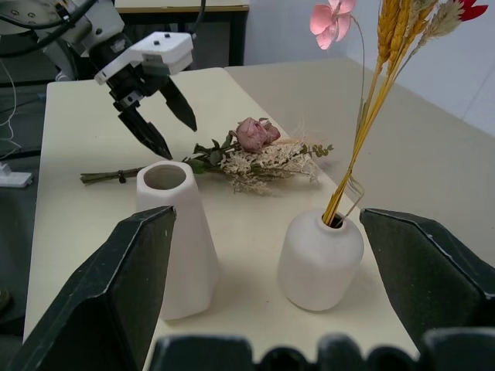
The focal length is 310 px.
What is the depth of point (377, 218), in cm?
9.4
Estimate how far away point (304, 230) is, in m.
0.27
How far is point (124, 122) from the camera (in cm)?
35.4
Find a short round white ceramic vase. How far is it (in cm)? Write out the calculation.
Location: (322, 255)
Edges: (282, 248), (355, 274)
Size in pixels = √((355 - 282)² + (274 - 248)²) = 77 px
Actual size ≈ 6.8 cm
Distance = focal length · actual size / size in pixels = 310 · 6.8 / 77 = 27.4 cm
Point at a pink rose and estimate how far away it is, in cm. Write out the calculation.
Location: (251, 133)
Edges: (242, 121), (260, 149)
Size in pixels = √((260 - 242)² + (149 - 121)²) = 33 px
Actual size ≈ 4.4 cm
Distance = focal length · actual size / size in pixels = 310 · 4.4 / 33 = 41.3 cm
